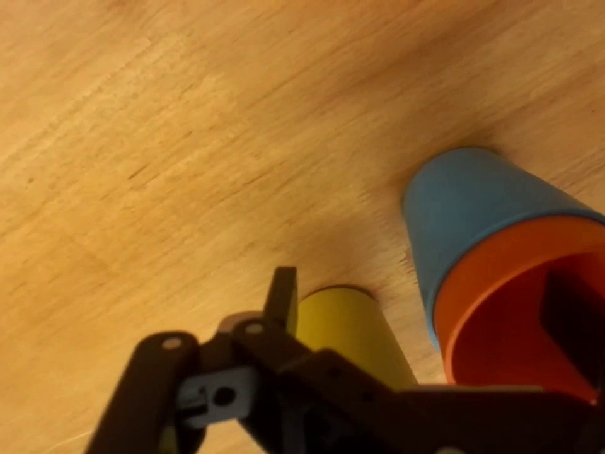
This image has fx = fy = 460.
| depth gap the spot at 374,220 vs the spot at 254,354 | 13.5 cm |
| Euclidean distance the spot at 374,220 to the spot at 325,373 | 15.8 cm |
| closest to lens, the spot at 325,373 or the spot at 379,77 | the spot at 325,373 |
